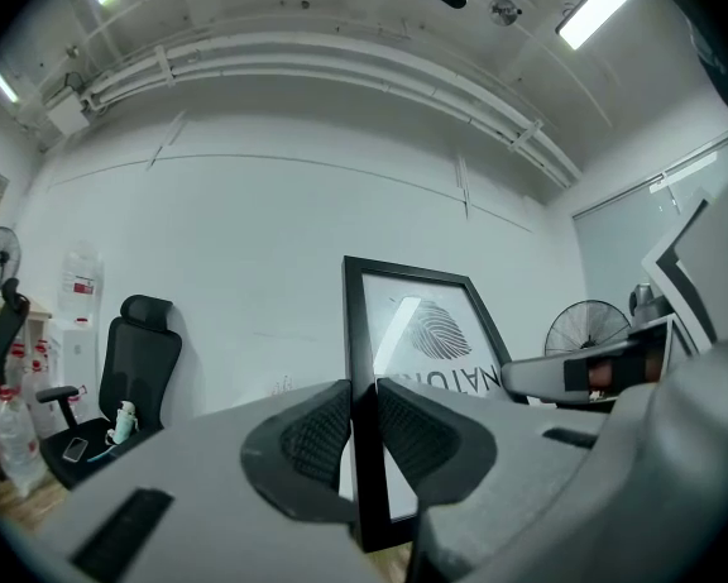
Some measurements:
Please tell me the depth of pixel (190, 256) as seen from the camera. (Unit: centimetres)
About 85.7 centimetres

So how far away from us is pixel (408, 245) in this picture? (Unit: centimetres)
About 115.7 centimetres

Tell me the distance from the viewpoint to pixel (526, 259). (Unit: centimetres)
About 142.0 centimetres

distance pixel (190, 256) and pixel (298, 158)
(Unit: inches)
About 36.3 inches

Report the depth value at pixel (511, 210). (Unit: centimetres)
About 147.4 centimetres

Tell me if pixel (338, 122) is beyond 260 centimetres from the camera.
Nope

